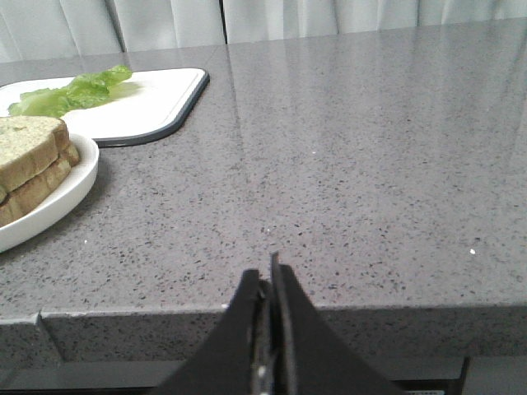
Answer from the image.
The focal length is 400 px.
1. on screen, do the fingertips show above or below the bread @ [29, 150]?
Below.
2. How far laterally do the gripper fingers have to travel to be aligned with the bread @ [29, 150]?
Left by 16.7 centimeters.
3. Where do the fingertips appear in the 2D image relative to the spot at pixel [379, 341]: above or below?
Above.
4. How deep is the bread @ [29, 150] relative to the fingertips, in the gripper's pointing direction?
17.9 centimeters.
